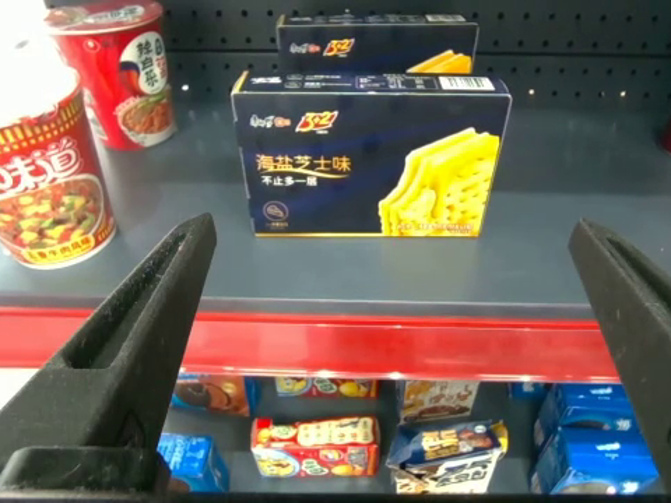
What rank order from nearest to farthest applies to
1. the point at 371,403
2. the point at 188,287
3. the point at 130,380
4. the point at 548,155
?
1. the point at 130,380
2. the point at 188,287
3. the point at 548,155
4. the point at 371,403

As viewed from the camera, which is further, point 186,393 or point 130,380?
point 186,393

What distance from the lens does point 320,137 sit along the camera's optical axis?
27.5 cm

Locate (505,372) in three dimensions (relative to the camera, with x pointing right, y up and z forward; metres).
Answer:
(0.107, -0.076, 0.279)

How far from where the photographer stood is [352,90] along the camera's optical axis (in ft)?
0.861

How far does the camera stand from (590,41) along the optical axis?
0.463m

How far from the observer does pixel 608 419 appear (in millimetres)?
506

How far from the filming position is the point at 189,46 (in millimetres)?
508

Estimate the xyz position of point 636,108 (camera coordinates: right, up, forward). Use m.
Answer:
(0.326, 0.155, 0.477)

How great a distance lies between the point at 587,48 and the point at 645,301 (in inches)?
19.02

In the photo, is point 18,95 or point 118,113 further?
point 118,113

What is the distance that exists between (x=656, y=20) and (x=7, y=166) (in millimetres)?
579

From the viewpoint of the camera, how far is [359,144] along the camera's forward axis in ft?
0.906

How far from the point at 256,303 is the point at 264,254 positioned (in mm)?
41

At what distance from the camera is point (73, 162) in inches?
10.76

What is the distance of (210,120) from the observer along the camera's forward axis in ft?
1.549

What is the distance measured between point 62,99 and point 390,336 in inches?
8.93

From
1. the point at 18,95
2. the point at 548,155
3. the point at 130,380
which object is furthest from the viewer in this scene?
the point at 548,155

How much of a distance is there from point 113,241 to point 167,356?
25.8 cm

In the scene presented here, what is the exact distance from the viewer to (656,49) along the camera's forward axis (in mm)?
464

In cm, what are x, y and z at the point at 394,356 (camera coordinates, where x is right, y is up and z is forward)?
(3.7, -6.5, 27.8)

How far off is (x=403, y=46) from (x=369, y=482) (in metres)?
0.507

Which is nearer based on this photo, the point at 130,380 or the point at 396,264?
the point at 130,380
